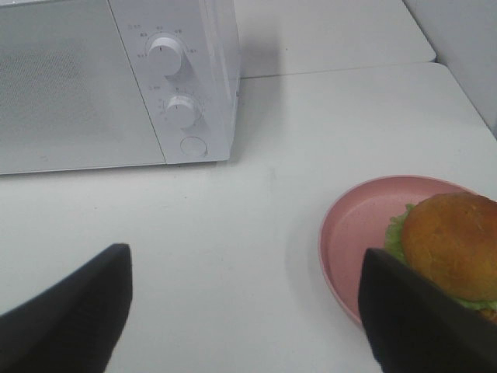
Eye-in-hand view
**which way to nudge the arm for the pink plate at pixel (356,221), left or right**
right

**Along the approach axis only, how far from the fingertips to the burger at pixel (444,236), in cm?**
17.5 cm

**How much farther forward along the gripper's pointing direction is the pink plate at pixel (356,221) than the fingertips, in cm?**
29.6 cm

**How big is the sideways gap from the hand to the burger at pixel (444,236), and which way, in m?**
right: 0.163 m

